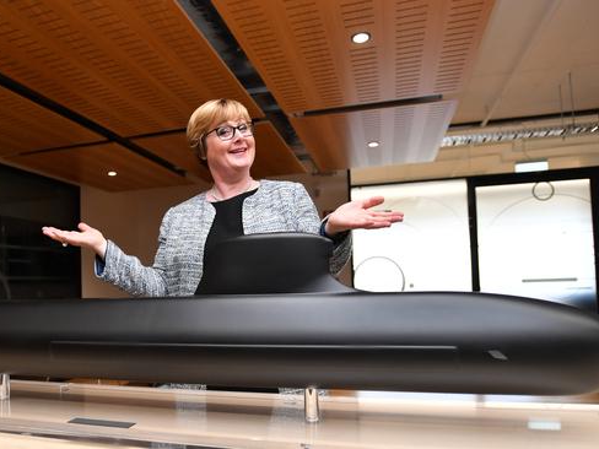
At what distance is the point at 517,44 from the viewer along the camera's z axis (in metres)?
4.11

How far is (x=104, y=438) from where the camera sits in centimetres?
63

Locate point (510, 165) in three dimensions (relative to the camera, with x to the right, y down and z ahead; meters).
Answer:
(2.47, -0.70, 6.21)

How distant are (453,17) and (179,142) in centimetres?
252

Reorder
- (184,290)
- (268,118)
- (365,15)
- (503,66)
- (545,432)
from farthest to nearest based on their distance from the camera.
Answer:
(503,66) → (268,118) → (365,15) → (184,290) → (545,432)

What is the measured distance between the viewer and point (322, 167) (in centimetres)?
542

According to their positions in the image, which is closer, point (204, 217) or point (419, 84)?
point (204, 217)

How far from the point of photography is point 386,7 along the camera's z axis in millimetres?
2226

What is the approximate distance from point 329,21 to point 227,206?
1.43 m

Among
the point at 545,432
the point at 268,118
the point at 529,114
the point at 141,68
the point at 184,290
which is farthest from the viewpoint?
the point at 529,114

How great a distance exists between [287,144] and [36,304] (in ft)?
12.7

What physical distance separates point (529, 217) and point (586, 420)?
592 centimetres

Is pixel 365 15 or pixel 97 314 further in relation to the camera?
pixel 365 15

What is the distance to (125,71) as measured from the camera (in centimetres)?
275

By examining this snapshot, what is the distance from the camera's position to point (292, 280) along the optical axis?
0.69 metres

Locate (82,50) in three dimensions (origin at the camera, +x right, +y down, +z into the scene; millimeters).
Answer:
(-1074, -860, 2503)

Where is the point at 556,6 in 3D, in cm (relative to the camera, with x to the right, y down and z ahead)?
(169, -144, 350)

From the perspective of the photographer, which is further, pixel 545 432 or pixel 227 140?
pixel 227 140

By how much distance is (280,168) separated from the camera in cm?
541

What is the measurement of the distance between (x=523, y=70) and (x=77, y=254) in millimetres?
4901

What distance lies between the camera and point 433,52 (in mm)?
2665

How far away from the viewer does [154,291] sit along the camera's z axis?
111cm

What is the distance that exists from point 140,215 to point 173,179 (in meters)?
1.18
